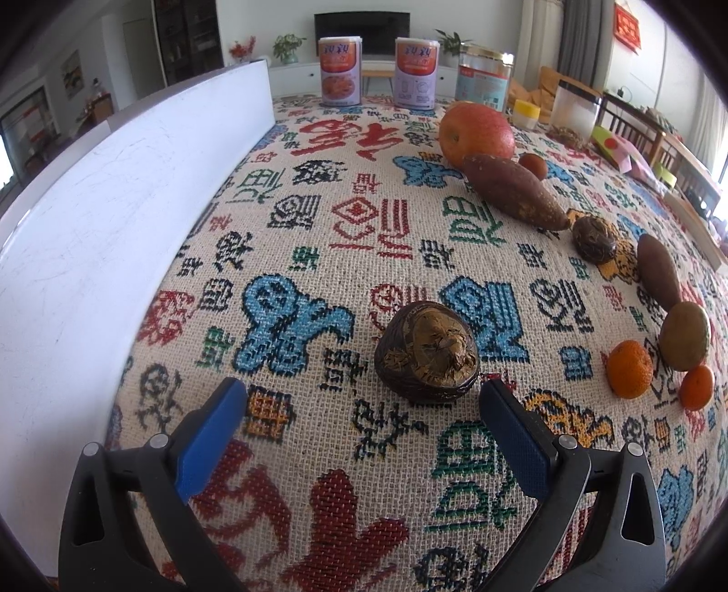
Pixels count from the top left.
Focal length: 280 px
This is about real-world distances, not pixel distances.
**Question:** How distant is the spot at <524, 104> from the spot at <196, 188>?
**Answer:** 47.1cm

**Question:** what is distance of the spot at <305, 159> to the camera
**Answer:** Roughly 23.6cm from the viewpoint.

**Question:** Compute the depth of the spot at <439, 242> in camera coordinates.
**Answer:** The camera is 16.5cm from the spot at <439, 242>.

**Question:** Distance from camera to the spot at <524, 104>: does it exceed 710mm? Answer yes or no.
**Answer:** No

